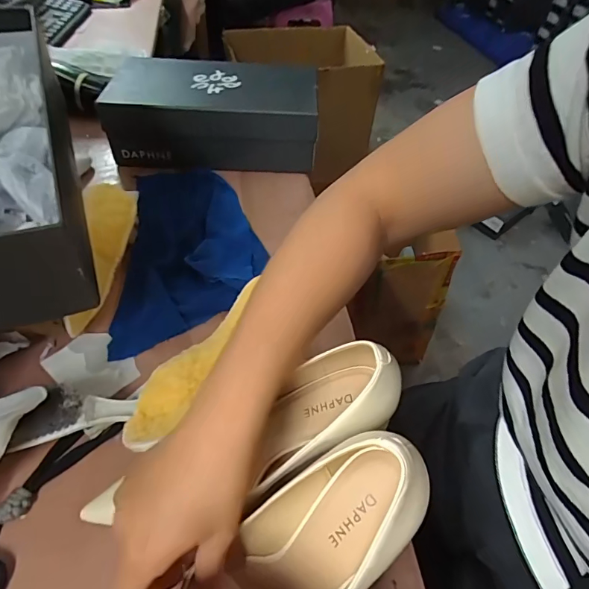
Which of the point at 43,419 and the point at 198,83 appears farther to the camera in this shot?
the point at 198,83

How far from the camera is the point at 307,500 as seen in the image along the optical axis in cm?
27.2

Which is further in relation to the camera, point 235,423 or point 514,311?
point 514,311

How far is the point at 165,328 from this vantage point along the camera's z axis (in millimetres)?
441

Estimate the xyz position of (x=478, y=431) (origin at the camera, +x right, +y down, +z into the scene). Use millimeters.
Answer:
(174, 130, 403)

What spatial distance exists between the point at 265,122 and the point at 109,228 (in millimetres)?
255

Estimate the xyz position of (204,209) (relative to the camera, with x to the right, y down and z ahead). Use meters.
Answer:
(-0.120, -0.113, 0.566)

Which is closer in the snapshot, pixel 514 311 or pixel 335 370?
pixel 335 370

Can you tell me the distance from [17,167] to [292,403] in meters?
0.273

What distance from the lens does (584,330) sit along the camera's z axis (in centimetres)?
24.4

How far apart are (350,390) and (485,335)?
4.078ft

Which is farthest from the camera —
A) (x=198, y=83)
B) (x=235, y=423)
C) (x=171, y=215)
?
(x=198, y=83)

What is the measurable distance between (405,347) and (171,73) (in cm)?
93.9

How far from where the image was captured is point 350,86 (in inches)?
63.66

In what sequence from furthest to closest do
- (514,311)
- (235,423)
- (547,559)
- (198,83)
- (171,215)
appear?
(514,311), (198,83), (171,215), (547,559), (235,423)

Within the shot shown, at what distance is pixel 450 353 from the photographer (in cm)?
135.9

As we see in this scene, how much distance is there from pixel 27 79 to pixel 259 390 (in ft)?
1.263

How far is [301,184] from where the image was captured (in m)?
0.644

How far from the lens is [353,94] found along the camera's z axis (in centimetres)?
167.2

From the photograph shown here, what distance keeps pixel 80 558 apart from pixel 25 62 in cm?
44.4

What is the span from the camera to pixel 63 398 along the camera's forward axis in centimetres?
33.0

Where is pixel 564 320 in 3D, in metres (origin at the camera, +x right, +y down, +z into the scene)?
(0.166, 0.016, 0.260)

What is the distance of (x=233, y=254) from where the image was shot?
0.508m
